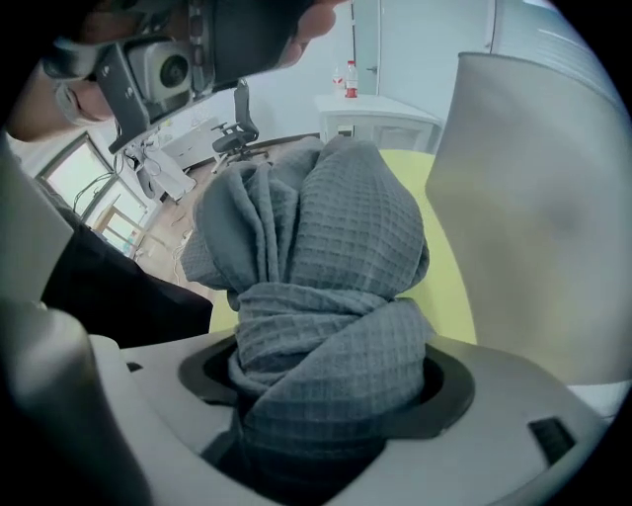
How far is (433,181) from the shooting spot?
0.669ft

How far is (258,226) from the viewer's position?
0.236 ft

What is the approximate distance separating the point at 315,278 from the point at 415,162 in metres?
0.412

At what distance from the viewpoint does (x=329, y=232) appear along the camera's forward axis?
71 mm

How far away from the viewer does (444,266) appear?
165mm

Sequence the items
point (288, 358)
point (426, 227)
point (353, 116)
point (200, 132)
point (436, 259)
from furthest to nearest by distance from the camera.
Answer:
point (200, 132) > point (353, 116) > point (426, 227) > point (436, 259) > point (288, 358)

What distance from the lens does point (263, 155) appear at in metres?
1.857

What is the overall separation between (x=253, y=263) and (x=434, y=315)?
19.2 centimetres

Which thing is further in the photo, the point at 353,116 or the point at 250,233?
the point at 353,116

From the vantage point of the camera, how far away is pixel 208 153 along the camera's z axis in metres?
1.974

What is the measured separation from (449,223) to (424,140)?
82.5 cm

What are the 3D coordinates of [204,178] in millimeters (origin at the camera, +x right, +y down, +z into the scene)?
(-1702, -1147, 1824)

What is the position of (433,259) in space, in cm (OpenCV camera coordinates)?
(15.7, 0.8, 17.2)

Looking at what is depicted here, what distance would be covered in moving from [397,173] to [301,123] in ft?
7.781

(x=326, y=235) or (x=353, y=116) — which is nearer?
(x=326, y=235)

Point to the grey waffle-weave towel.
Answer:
[336, 217]

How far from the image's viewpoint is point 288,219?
75 millimetres

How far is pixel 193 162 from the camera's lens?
203.9 centimetres
